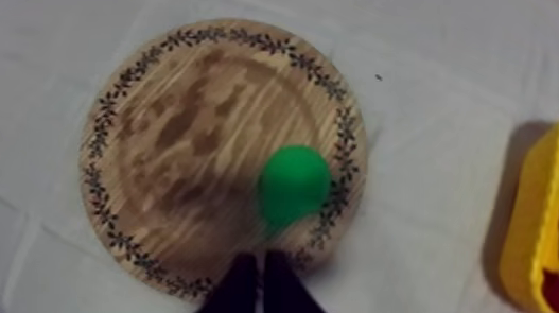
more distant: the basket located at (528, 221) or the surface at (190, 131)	the surface at (190, 131)
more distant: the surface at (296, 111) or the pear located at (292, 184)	the surface at (296, 111)
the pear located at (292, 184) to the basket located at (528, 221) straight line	22.4 cm
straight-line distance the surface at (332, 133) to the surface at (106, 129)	24.1 cm
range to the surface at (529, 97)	43.2 cm
